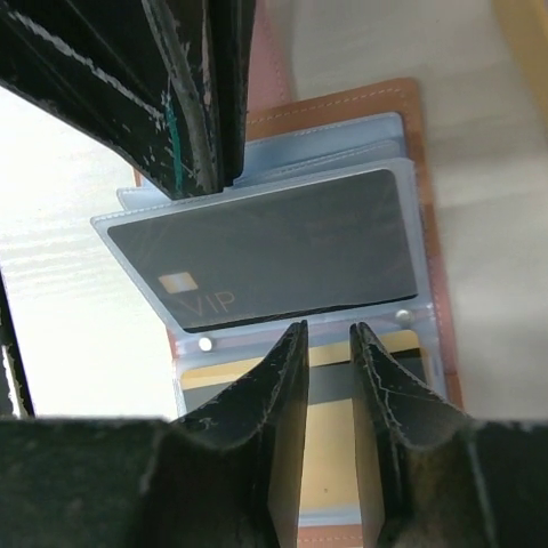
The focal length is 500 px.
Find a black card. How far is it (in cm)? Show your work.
Location: (293, 251)
Opposite edges: (148, 283), (405, 232)
Size in pixels = sqrt((405 - 148)**2 + (283 - 232)**2) = 262 px
Physical size ~ 8.4 cm
Distance from the camera = focal length * physical size / size in pixels = 500 * 8.4 / 262 = 16.0 cm
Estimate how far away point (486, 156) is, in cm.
16.2
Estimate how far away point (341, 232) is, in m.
0.14
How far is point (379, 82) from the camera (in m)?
0.16
